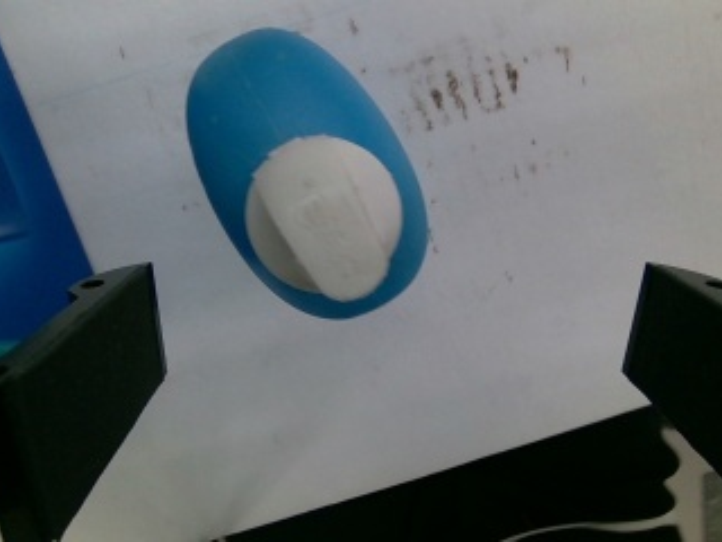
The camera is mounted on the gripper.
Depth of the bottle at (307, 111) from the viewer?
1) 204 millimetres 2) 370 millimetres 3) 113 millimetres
3) 113 millimetres
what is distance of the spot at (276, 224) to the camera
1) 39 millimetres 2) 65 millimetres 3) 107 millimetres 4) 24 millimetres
3) 107 millimetres
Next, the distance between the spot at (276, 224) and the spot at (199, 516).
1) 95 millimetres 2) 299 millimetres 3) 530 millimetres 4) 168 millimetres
2) 299 millimetres
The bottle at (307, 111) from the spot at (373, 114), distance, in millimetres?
20 millimetres
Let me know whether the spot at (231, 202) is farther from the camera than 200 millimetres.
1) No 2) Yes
1) No
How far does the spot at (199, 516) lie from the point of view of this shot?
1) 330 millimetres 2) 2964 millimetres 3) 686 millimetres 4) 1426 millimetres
1) 330 millimetres
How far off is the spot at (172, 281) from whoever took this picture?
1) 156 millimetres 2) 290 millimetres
2) 290 millimetres
